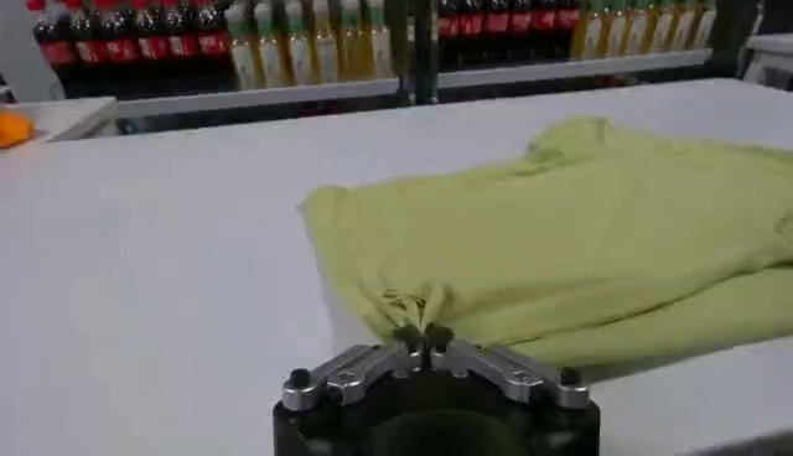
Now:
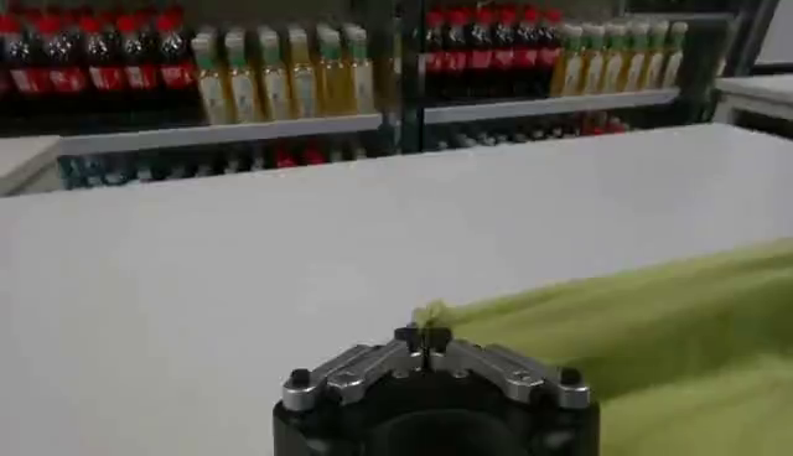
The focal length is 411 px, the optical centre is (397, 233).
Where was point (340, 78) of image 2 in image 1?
[359, 45]
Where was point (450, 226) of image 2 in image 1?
[420, 162]
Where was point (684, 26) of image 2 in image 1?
out of view
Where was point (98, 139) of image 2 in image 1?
[147, 103]
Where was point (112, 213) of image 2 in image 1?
[150, 152]
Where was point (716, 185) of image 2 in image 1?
[685, 133]
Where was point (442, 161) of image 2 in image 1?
[433, 114]
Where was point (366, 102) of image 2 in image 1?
[384, 67]
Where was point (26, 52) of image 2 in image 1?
[87, 26]
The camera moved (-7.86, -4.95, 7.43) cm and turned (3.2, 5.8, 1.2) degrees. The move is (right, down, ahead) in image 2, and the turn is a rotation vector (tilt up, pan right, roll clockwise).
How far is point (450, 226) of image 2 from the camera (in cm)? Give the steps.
Match in image 1: (420, 162)
Lens distortion: small
Without the rotation = (420, 162) rotated by (-3.2, -5.8, -1.2) degrees = (377, 185)
Disparity in x = 377 - 450 = -73 px
Pixels from centre = 377 - 397 = -20 px
Depth = (focal length * move right - pixels from centre * move ahead) / disparity = (411 * (-7.86) - (-20) * 7.43) / (-73) = (-3230.46 - (-148.6)) / (-73) = -3081.86 / (-73) = 42.2 cm
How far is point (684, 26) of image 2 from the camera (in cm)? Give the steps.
Match in image 1: out of view, so can't triangulate
Depth ≈ 122.3 cm
